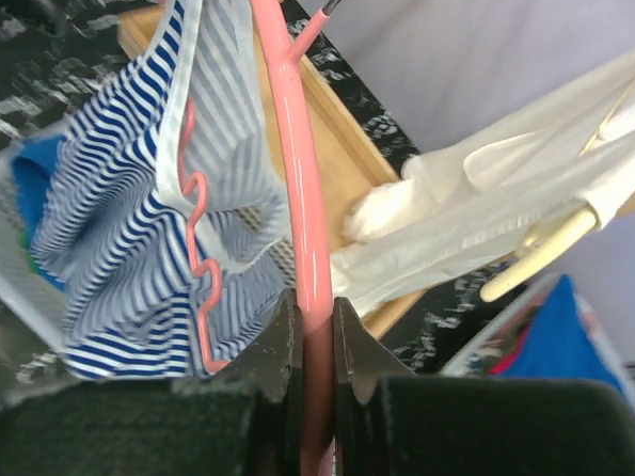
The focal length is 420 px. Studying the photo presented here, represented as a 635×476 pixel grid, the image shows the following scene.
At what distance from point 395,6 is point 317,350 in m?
0.71

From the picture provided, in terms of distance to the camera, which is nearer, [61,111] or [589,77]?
[589,77]

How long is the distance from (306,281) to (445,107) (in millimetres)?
686

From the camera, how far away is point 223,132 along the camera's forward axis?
0.25 metres

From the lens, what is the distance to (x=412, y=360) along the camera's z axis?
64.9 cm

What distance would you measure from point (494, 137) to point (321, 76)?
0.36 meters

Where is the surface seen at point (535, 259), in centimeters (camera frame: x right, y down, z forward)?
(12.0, 1.2, 22.6)

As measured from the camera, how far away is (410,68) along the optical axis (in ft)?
2.39

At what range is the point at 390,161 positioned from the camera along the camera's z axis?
2.522 ft

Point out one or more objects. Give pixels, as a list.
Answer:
- pink hanger [301, 178]

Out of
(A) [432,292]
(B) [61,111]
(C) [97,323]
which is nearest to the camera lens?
(C) [97,323]

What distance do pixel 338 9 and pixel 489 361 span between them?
2.120ft

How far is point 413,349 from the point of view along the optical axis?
65.6cm

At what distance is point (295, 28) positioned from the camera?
0.78 meters

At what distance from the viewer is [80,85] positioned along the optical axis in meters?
0.58

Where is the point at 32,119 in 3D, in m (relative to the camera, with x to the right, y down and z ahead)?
(-0.364, -0.152, 0.538)

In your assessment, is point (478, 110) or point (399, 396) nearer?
point (399, 396)

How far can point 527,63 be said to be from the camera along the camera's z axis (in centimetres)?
59.4
